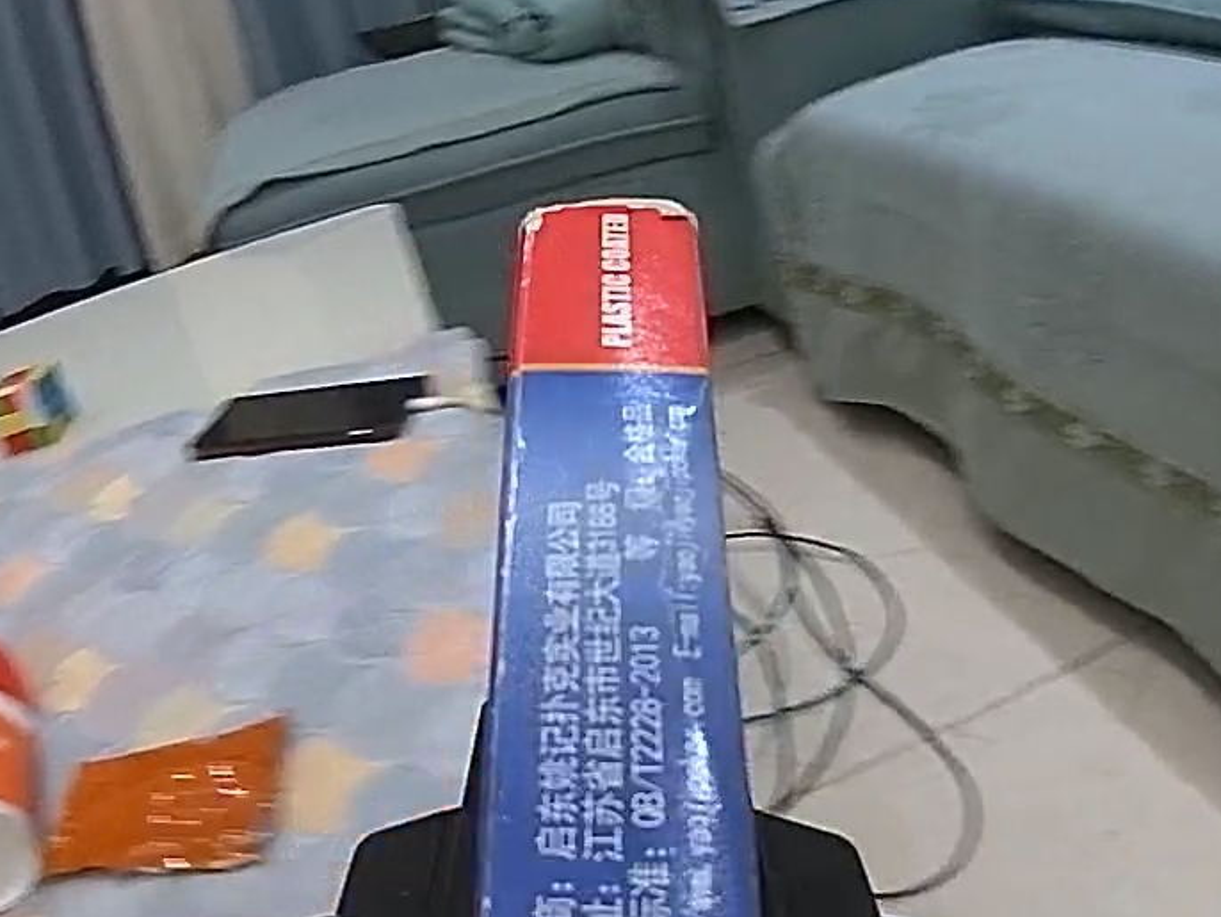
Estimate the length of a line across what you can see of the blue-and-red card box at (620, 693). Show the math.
Physical size ≈ 1.8 cm
Endpoints: (489, 702), (739, 686)
Size in pixels = √((739 - 489)² + (702 - 686)²) = 251 px
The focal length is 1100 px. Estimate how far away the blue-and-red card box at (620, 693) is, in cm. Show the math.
Depth = focal length · physical size / size in pixels = 1100 · 1.8 / 251 = 7.9 cm
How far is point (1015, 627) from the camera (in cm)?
98.7
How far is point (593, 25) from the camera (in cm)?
157.6
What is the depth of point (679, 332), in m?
0.101
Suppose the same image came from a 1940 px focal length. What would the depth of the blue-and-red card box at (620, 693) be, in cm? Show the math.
Depth = focal length · physical size / size in pixels = 1940 · 1.8 / 251 = 13.9 cm
